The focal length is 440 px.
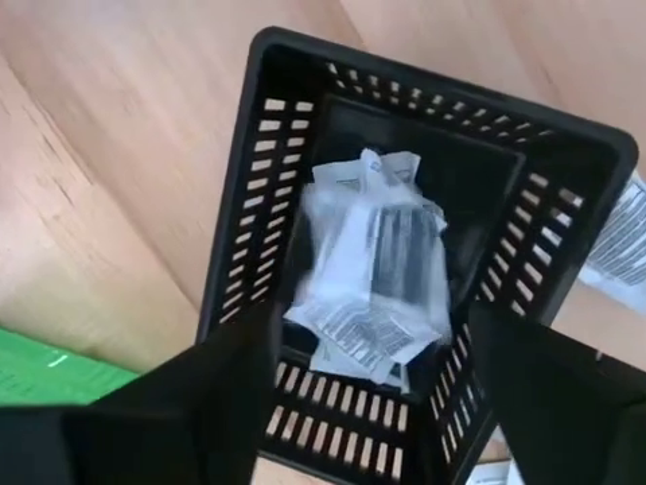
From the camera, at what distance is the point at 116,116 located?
0.653 feet

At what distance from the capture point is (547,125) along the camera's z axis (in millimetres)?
120

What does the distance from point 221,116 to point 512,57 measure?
120 mm

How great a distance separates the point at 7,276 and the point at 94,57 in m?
0.13

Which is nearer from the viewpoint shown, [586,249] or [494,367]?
[494,367]

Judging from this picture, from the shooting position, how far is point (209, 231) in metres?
0.21

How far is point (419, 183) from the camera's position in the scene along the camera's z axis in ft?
0.59

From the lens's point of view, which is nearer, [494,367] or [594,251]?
[494,367]

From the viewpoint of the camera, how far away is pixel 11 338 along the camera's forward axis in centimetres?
24.2

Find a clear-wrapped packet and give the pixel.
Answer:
[374, 270]

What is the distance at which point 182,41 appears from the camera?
7.18 inches

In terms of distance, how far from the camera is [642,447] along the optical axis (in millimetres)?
53

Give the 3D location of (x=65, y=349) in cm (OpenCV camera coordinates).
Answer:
(-14.4, 6.0, 24.6)

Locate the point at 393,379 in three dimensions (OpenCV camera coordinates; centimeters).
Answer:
(3.3, 6.4, 20.2)

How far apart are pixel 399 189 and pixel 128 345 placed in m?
0.17

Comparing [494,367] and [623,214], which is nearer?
[494,367]

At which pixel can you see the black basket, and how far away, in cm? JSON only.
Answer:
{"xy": [411, 256], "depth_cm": 17.1}

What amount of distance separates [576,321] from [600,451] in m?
0.14

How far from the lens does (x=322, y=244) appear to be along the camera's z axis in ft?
0.59
